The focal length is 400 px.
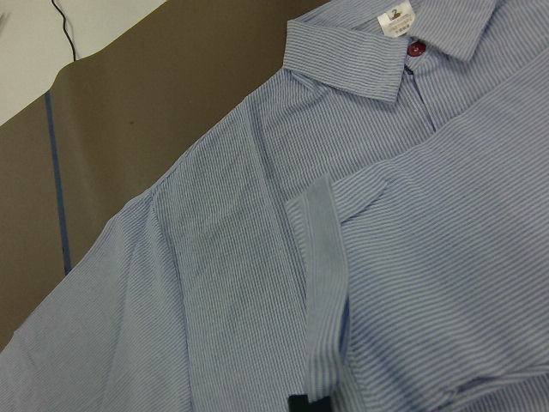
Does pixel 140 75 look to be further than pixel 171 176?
Yes

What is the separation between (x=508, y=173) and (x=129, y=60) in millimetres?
390

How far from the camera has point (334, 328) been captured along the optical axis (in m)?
0.181

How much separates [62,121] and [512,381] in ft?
1.647

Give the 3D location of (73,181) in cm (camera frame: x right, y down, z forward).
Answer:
(-22.6, -2.6, 44.4)

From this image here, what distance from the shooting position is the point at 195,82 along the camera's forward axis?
0.392 metres

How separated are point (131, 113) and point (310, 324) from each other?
1.074 ft

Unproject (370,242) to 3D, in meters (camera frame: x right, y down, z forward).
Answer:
(0.061, 0.024, 0.256)

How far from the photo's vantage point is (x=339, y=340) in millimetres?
176

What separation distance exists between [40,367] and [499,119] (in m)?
0.474

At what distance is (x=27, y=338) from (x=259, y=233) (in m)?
0.297

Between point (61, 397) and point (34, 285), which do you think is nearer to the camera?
point (61, 397)

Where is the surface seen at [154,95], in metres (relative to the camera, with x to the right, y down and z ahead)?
(-0.126, -0.114, 0.413)

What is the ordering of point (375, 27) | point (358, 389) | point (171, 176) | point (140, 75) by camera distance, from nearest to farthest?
1. point (358, 389)
2. point (375, 27)
3. point (171, 176)
4. point (140, 75)

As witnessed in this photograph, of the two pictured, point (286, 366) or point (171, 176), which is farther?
point (171, 176)

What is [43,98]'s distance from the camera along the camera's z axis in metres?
0.499

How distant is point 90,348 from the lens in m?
0.383

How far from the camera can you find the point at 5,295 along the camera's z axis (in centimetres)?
45.8

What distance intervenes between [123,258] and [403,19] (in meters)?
0.326

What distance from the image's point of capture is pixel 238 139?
1.169ft

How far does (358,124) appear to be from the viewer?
309 mm

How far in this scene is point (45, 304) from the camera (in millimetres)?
423

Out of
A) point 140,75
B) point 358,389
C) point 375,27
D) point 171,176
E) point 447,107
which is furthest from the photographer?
point 140,75
